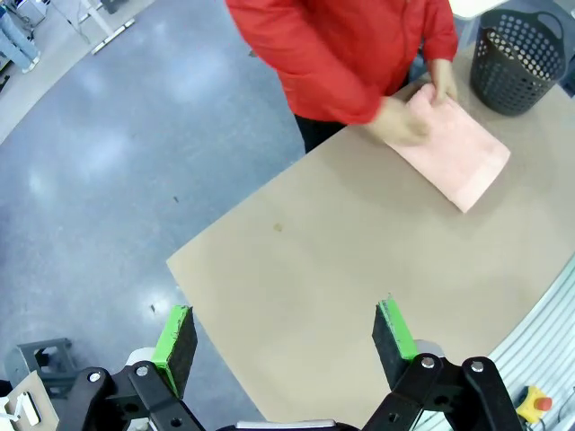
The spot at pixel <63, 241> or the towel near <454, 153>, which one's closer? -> the towel near <454, 153>
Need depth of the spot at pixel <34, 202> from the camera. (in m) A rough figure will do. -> about 1.99 meters
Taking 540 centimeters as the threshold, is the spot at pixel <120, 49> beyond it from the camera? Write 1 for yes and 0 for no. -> 0
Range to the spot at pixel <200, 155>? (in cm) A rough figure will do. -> about 183 centimeters
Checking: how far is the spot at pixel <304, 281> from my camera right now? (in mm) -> about 663 millimeters
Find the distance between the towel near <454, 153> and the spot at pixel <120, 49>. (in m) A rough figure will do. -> about 2.81 meters
